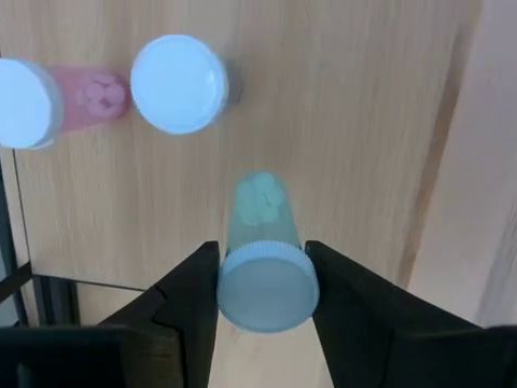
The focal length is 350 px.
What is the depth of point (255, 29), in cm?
14.4
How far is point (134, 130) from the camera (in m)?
0.166
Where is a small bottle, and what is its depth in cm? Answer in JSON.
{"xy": [267, 289], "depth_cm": 8.4}
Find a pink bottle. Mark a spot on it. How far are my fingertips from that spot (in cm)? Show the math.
Where the fingertips would meet: at (261, 258), depth ~ 11.0 cm
Pink bottle: at (36, 101), depth ~ 11.1 cm
Forward = object depth - fingertip depth = 11.1 - 11.0 = 0.1 cm
Right of the fingertips ~ -7.2 cm
Down from the fingertips ~ -5.0 cm
Total distance = sqrt(forward**2 + right**2 + down**2) = sqrt(0.1**2 + (-7.2)**2 + (-5.0)**2) = 8.8 cm
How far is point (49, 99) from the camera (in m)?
0.111
